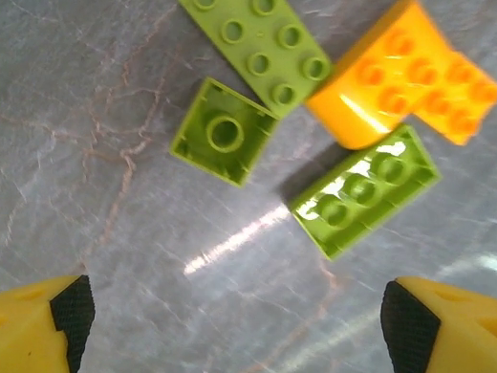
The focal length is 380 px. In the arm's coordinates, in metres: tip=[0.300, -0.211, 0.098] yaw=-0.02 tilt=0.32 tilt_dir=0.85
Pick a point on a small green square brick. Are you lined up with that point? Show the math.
Small green square brick: pixel (226, 129)
Going straight down, the gripper lands at: (203, 195)
Offset right in the picture ~ 0.008 m
Offset up in the picture ~ 0.032 m
Picture right, in the arm's axes = (cos(yaw), sin(yaw)) = (cos(-0.02), sin(-0.02)) = (1.000, -0.020)
Picture up, in the arm's axes = (-sin(yaw), cos(yaw)) = (0.020, 1.000)
Move = offset right * picture right + offset up * picture up = 0.008 * (1.000, -0.020) + 0.032 * (0.020, 1.000) = (0.009, 0.032) m
Target = tip + move = (0.300, -0.211) + (0.009, 0.032) = (0.309, -0.179) m
Length of the move = sqrt(0.009**2 + 0.032**2) = 0.033 m
Lined up (within 0.02 m)? 0.033 >= 0.02, so no
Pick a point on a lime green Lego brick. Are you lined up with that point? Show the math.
Lime green Lego brick: pixel (232, 0)
Going straight down, the gripper lands at: (203, 195)
Offset right in the picture ~ 0.013 m
Offset up in the picture ~ 0.081 m
Picture right, in the arm's axes = (cos(yaw), sin(yaw)) = (cos(-0.02), sin(-0.02)) = (1.000, -0.020)
Picture up, in the arm's axes = (-sin(yaw), cos(yaw)) = (0.020, 1.000)
Move = offset right * picture right + offset up * picture up = 0.013 * (1.000, -0.020) + 0.081 * (0.020, 1.000) = (0.015, 0.081) m
Target = tip + move = (0.300, -0.211) + (0.015, 0.081) = (0.315, -0.130) m
Length of the move = sqrt(0.015**2 + 0.081**2) = 0.082 m
Lined up (within 0.02 m)? 0.082 >= 0.02, so no
